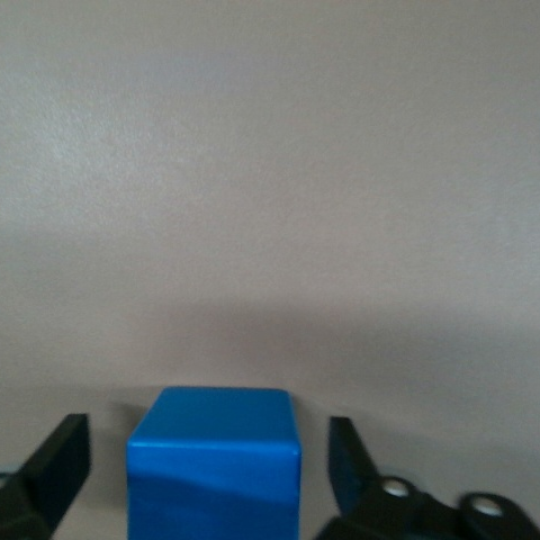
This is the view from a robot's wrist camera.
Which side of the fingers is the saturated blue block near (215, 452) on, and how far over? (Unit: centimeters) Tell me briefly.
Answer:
It's 0.3 cm right.
